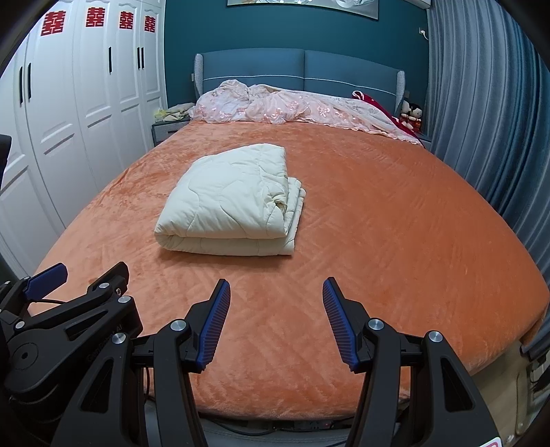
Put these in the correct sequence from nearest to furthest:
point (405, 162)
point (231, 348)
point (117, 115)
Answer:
point (231, 348) → point (405, 162) → point (117, 115)

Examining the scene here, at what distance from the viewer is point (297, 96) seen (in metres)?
1.349

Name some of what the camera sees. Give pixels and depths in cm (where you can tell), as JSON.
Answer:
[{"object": "crumpled pink lace bedspread", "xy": [292, 106]}, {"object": "cream quilted comforter", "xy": [230, 203], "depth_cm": 35.3}, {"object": "blue headboard", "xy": [303, 69], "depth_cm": 148.8}]

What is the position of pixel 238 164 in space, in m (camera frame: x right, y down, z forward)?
(-0.082, -0.142, 0.439)

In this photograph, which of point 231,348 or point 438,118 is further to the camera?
point 438,118

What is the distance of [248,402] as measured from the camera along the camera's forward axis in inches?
8.48

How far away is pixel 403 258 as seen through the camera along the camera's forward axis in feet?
1.336

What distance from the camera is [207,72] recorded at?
4.873ft

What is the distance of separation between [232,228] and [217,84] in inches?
71.05

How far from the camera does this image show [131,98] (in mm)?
1238

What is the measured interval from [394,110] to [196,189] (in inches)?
82.85

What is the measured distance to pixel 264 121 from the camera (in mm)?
1301

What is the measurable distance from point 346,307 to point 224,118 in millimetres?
1527

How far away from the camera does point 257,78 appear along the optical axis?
59.49 inches

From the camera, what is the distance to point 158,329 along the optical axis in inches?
10.79

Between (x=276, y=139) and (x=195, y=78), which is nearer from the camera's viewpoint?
(x=276, y=139)

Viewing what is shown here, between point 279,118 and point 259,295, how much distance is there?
127.8 cm

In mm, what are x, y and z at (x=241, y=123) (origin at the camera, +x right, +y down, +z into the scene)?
(-236, -712, 1295)
